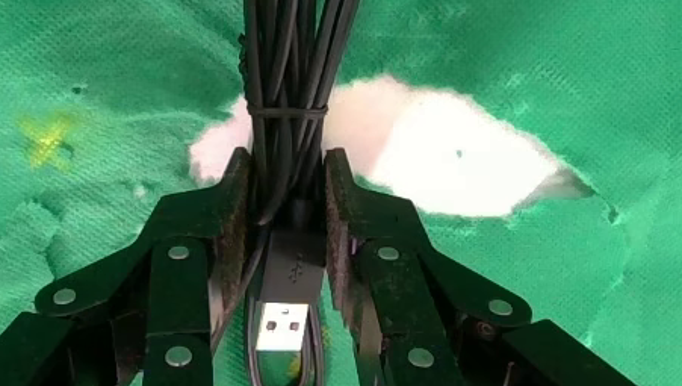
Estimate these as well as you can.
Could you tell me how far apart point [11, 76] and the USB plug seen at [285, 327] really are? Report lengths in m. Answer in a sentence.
The segment joining point [11, 76] and the USB plug seen at [285, 327] has a length of 0.089 m.
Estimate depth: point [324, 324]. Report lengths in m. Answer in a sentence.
The camera sees point [324, 324] at a depth of 0.168 m.
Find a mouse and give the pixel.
I can't find the mouse in this picture.
